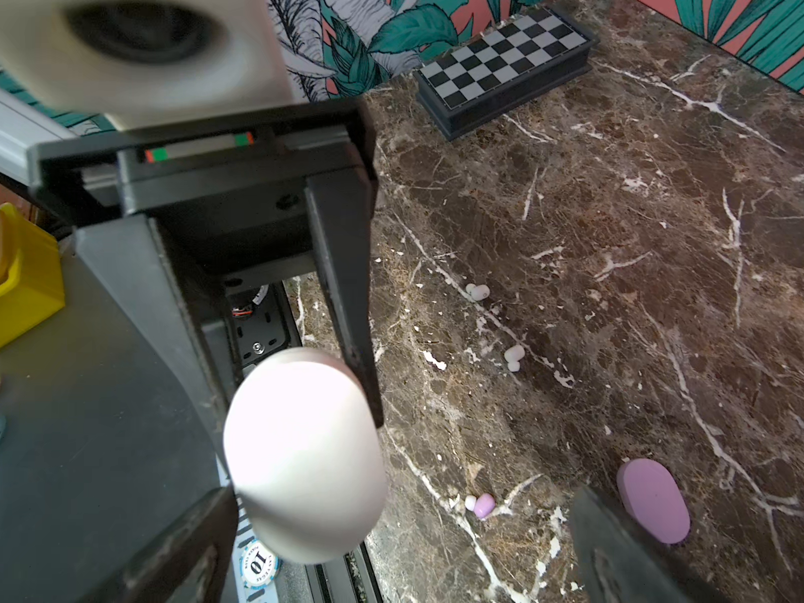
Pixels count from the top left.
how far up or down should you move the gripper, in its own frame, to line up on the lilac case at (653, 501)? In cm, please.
down by 16.9
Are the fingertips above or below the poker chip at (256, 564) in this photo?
Above
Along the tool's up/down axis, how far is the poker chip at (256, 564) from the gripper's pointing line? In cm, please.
down by 26.4
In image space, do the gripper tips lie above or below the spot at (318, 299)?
Below
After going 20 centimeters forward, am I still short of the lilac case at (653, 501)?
No
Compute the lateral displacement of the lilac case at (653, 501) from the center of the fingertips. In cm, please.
right by 21.2
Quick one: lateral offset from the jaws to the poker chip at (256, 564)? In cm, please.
left by 13.8
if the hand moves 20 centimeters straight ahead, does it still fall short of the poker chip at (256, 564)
No
